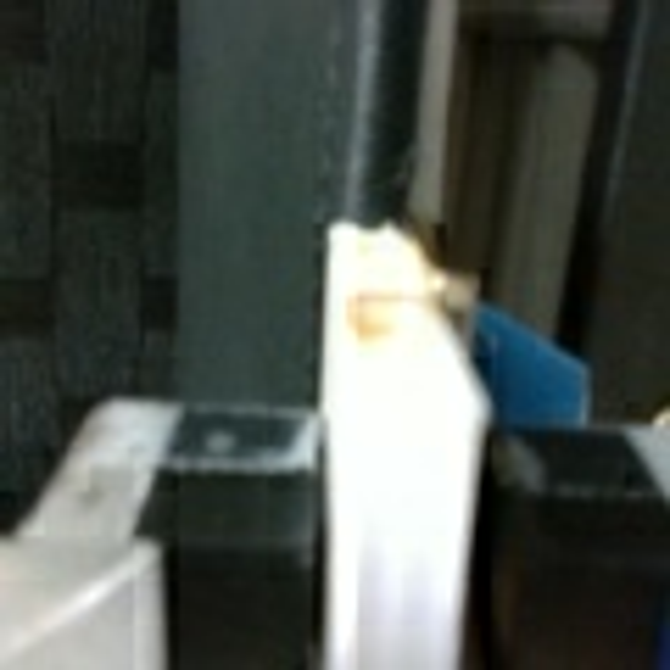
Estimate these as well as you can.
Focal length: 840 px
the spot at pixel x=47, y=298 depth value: 37.8 cm
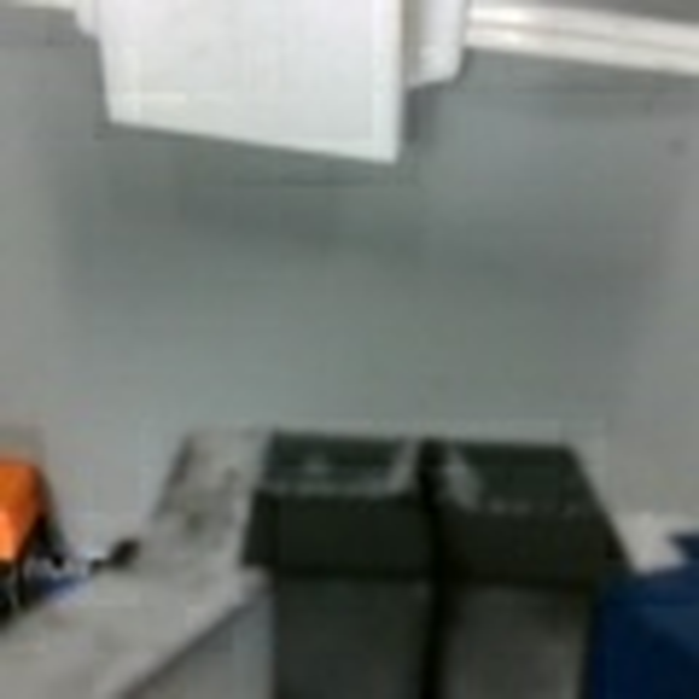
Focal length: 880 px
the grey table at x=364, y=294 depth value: 16.7 cm
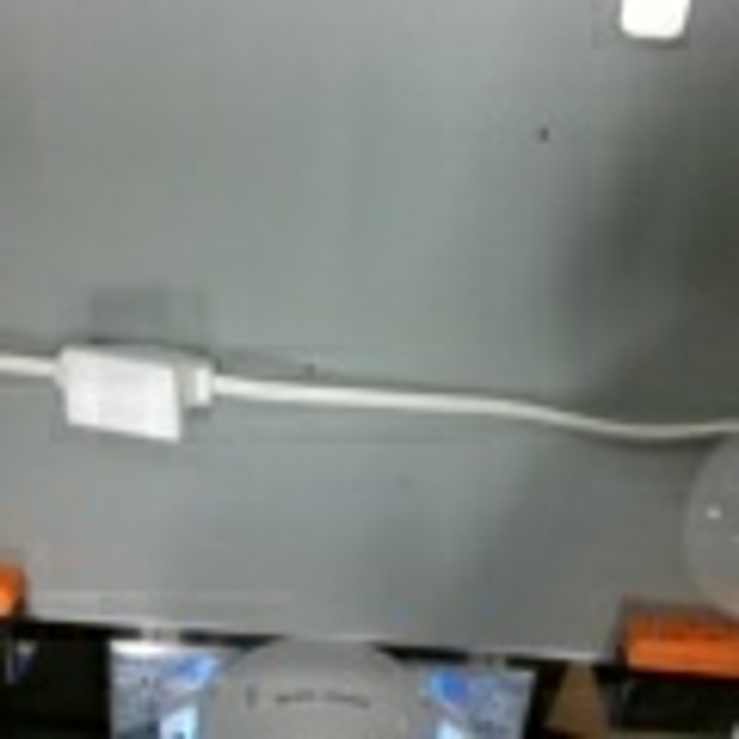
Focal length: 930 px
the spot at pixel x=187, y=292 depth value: 35.4 cm
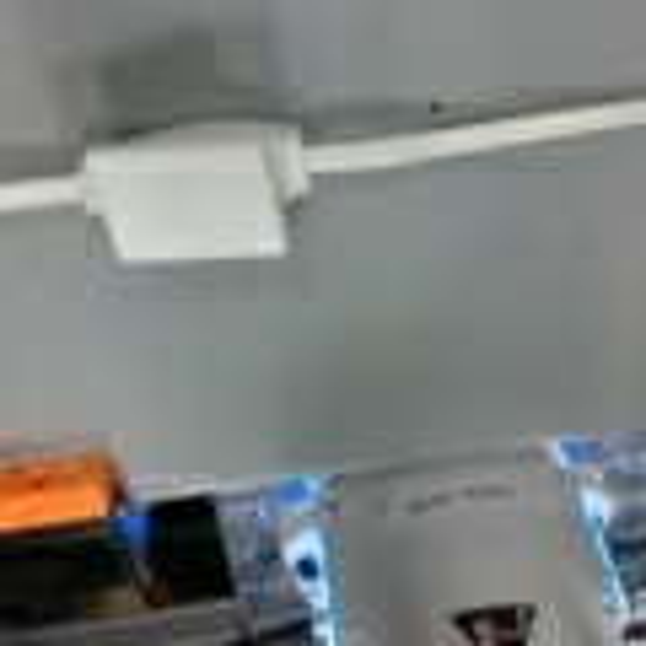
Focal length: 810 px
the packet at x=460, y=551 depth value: 38.6 cm
